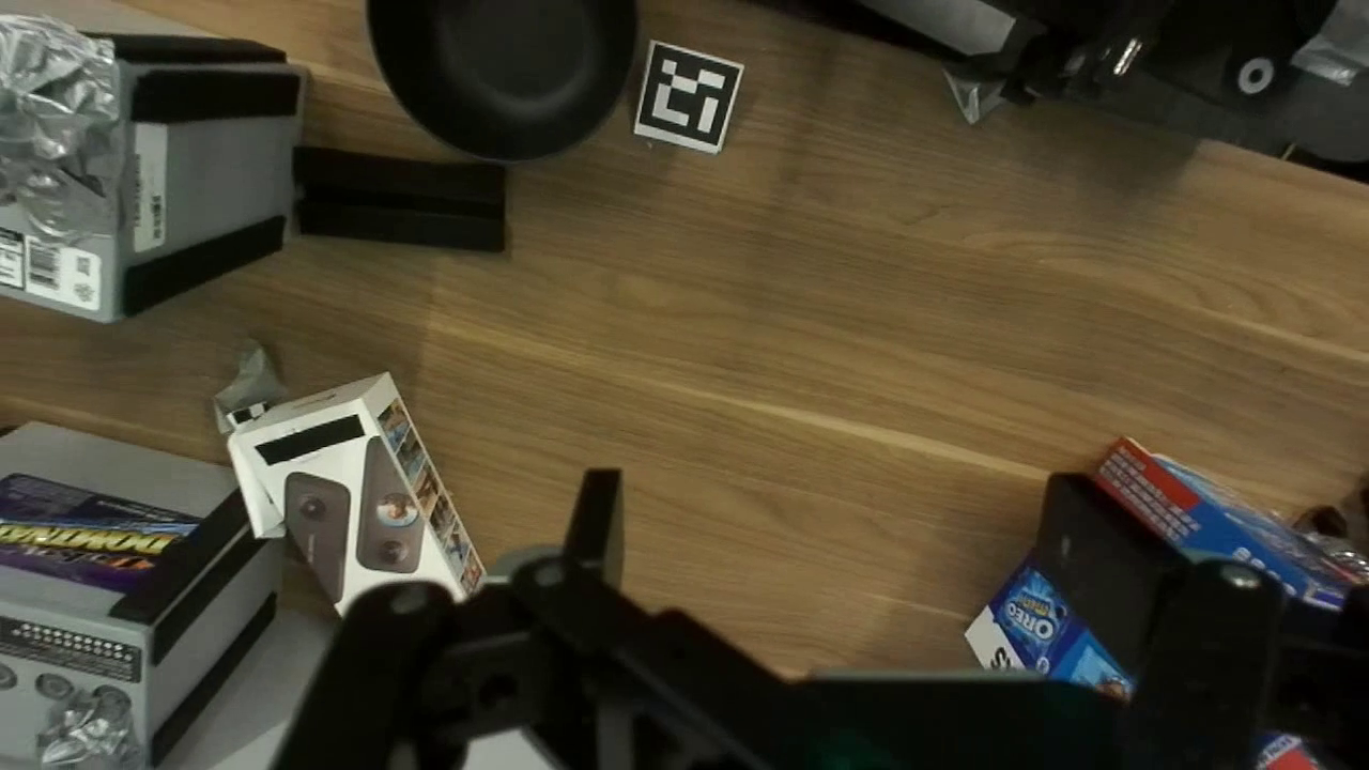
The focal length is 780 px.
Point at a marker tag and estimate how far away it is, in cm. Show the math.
Location: (690, 95)
Edge pixels: (675, 144), (697, 51)
Span in the image = √((697 - 675)² + (144 - 51)²) = 96 px
True span ≈ 6.6 cm
Depth = focal length · true span / span in the image = 780 · 6.6 / 96 = 53.6 cm
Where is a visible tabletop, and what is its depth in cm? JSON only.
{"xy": [813, 298], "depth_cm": 62.9}
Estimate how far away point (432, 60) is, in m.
0.55
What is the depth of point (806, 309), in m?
0.63
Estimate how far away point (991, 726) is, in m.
0.09
